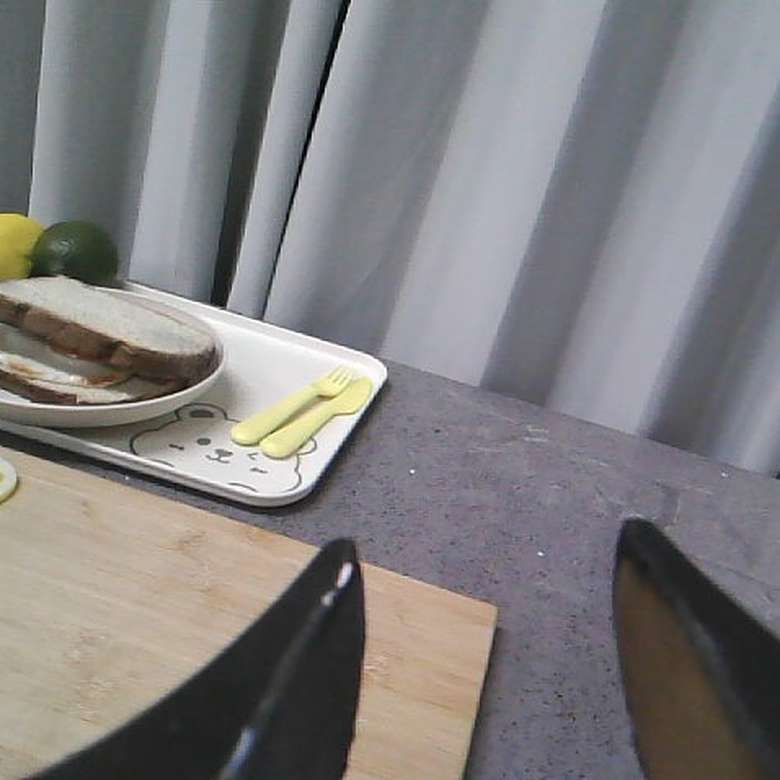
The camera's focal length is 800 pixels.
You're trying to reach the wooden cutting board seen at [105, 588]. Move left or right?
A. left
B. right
A
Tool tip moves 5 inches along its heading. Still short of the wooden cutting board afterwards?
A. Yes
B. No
A
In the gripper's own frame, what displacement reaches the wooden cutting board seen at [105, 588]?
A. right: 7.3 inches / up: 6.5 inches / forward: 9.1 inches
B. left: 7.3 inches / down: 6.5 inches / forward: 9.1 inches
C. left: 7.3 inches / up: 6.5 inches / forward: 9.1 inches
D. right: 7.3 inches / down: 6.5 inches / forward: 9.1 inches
B
